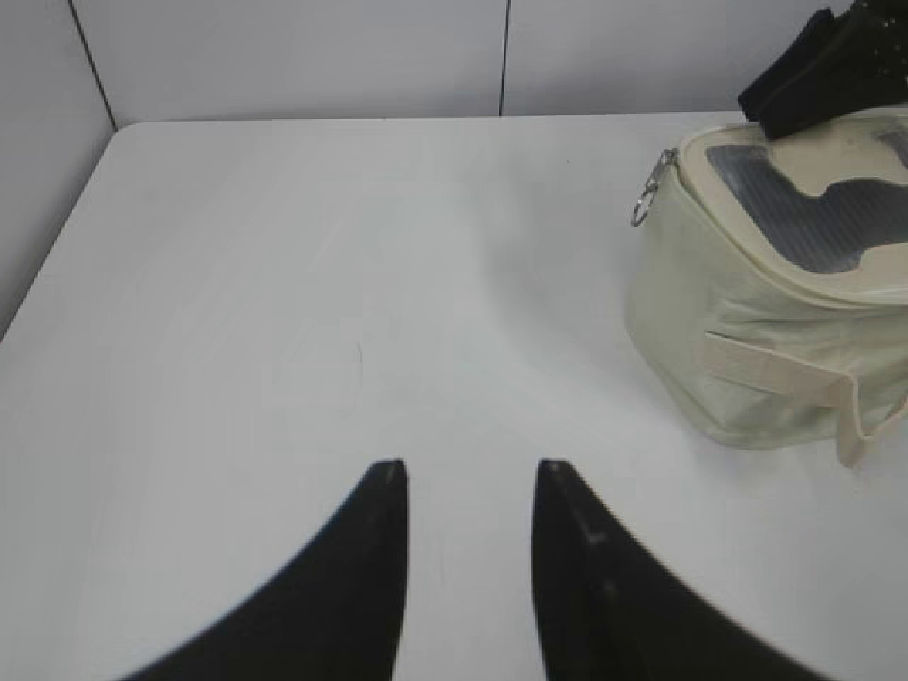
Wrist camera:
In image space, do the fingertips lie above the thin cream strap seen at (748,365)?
No.
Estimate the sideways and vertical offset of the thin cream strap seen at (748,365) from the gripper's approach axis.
Right: 12.9 centimeters / down: 5.9 centimeters.
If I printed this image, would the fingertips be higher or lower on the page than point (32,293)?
Lower.
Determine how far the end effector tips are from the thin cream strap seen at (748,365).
23.9 centimeters.
